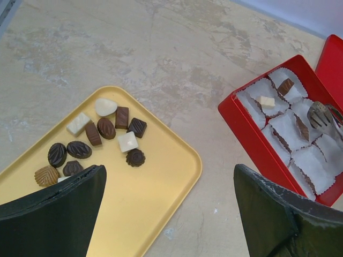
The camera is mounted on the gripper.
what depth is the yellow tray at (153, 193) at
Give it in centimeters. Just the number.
36.0

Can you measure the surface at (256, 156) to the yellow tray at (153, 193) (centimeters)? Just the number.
19.2

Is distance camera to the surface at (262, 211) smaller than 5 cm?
no

